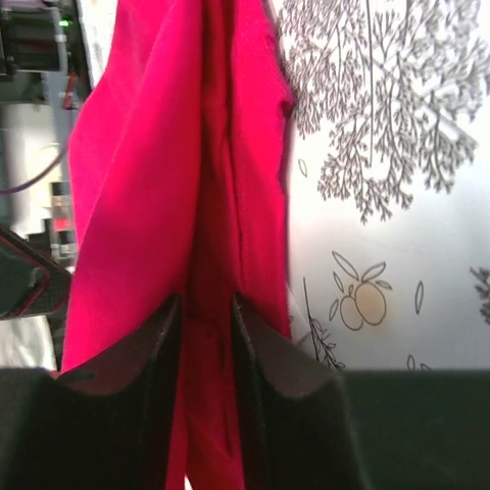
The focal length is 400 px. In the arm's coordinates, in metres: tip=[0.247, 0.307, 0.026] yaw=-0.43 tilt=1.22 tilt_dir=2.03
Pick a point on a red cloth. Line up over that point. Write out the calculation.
Red cloth: pixel (179, 135)
Where the gripper would land: (205, 301)
Error right in the picture ~ 0.004 m
Error up in the picture ~ 0.058 m
Picture right, in the arm's axes = (cos(yaw), sin(yaw)) = (cos(-0.43), sin(-0.43)) = (0.909, -0.417)
Picture up, in the arm's axes = (-sin(yaw), cos(yaw)) = (0.417, 0.909)
Move = error right * picture right + error up * picture up = 0.004 * (0.909, -0.417) + 0.058 * (0.417, 0.909) = (0.028, 0.051) m
New position = tip + move = (0.247, 0.307) + (0.028, 0.051) = (0.275, 0.358) m
Length of the move = sqrt(0.028**2 + 0.051**2) = 0.058 m
Lined up already (within 0.02 m)? 0.058 >= 0.02, so no
